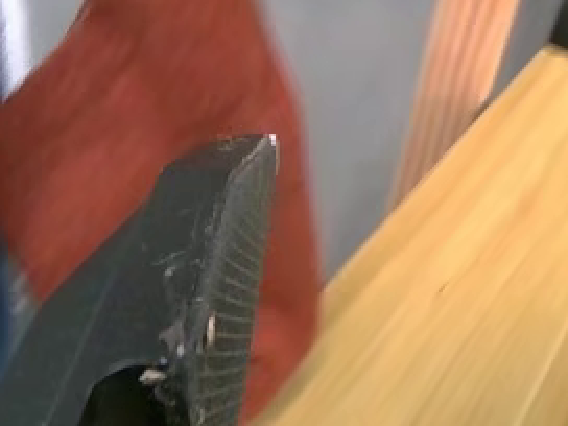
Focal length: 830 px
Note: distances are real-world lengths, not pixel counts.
Question: What's the as-the-crow-flies distance from pixel x=424, y=147 to pixel x=234, y=372?
Answer: 39.3 cm

Question: What's the as-the-crow-flies distance from pixel x=120, y=418 to pixel x=541, y=237?
Answer: 36.3 cm

Question: What's the as-the-crow-flies distance from pixel x=450, y=280 to pixel x=370, y=276?
Answer: 3.6 cm

Question: Say whether pixel x=424, y=147 is located less than 20 cm from the camera that shot this. Yes or no?
Answer: No

Question: What's the range from the camera to pixel x=370, y=276?
Answer: 37.4 cm

Question: closest to cam between pixel x=120, y=418 and pixel x=450, y=280?
Answer: Pixel x=120, y=418

